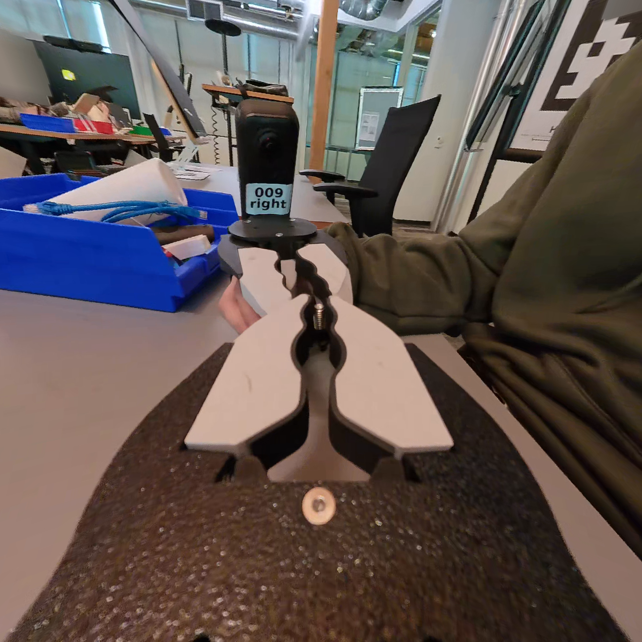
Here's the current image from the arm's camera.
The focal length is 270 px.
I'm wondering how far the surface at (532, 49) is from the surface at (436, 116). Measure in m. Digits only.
3.40
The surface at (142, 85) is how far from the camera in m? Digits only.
4.92
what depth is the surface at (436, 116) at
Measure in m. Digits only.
3.39
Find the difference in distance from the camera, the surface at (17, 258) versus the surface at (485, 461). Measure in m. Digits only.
0.23
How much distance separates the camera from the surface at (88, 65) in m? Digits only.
4.18
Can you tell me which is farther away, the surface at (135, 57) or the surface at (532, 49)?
surface at (135, 57)
